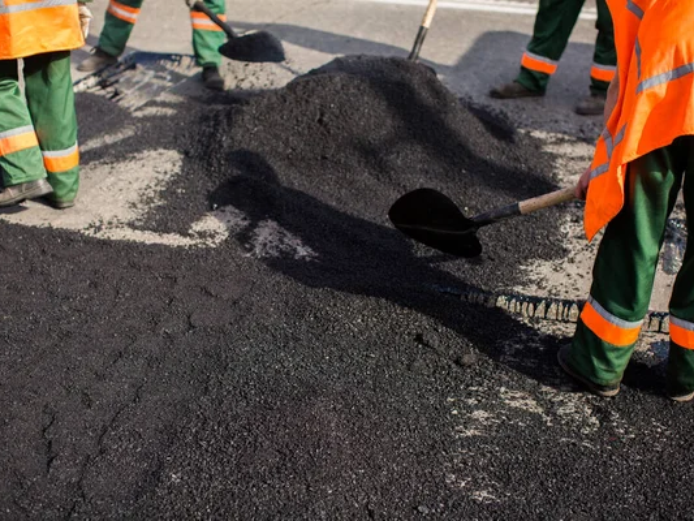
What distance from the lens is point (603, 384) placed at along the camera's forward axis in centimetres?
303

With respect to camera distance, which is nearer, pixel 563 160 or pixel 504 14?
pixel 563 160

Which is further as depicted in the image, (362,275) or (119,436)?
(362,275)

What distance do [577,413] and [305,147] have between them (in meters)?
2.36

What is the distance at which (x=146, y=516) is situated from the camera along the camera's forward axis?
2543mm

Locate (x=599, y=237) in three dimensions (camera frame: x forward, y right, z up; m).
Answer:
(4.22, 1.32, 0.12)

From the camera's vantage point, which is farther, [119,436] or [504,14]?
[504,14]

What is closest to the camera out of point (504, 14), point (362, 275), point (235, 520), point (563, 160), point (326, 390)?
point (235, 520)

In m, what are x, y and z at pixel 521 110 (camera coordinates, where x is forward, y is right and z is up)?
(5.70, 1.23, 1.06)

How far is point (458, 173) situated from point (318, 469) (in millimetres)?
2382

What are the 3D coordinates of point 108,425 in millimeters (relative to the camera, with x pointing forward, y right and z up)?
(2871, -840, -580)

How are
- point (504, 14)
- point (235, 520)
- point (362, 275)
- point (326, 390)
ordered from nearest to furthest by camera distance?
1. point (235, 520)
2. point (326, 390)
3. point (362, 275)
4. point (504, 14)

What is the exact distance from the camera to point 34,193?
418cm

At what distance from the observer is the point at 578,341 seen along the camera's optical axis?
3.06 meters

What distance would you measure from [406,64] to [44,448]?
3.23 metres

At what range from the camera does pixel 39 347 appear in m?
3.24

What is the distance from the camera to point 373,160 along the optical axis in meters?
4.65

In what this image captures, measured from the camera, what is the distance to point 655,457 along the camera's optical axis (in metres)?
2.80

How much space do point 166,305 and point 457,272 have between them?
4.45 ft

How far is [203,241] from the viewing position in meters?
4.07

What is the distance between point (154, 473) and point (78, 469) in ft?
0.82

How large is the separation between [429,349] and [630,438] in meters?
0.84

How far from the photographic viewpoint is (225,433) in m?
2.84
